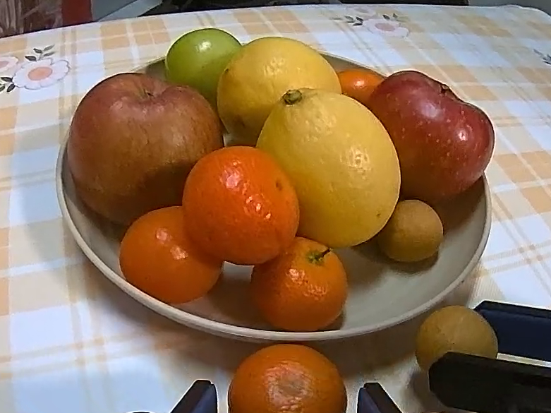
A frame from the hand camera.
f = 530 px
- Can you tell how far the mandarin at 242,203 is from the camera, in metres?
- About 0.162 metres
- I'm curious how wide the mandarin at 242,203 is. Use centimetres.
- About 3.8 centimetres
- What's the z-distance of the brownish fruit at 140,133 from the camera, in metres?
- About 0.183 metres
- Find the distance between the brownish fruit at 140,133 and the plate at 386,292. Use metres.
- About 0.116 metres
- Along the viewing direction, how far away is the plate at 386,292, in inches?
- About 8.5 inches
